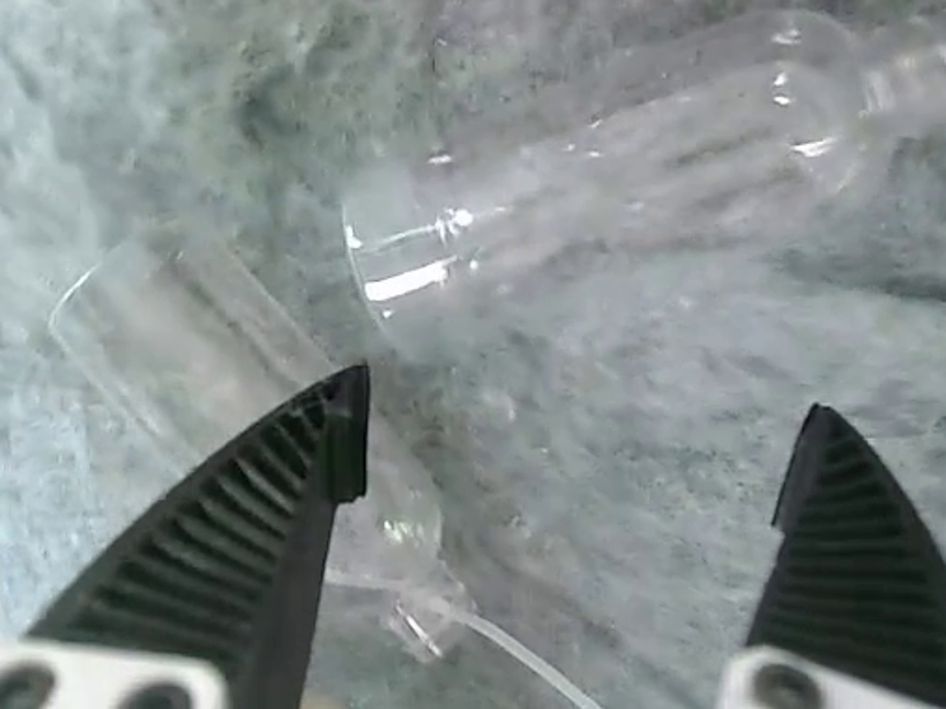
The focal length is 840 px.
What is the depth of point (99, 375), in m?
0.23
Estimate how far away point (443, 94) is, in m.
0.19
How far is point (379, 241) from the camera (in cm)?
20.2
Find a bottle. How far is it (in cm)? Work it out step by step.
Position in the image: (715, 139)
Edge pixels: (634, 52), (698, 248)
Apparent size = √((698 - 634)² + (248 - 52)²) = 206 px
Actual size ≈ 4.4 cm
Depth = focal length · actual size / apparent size = 840 · 4.4 / 206 = 17.9 cm
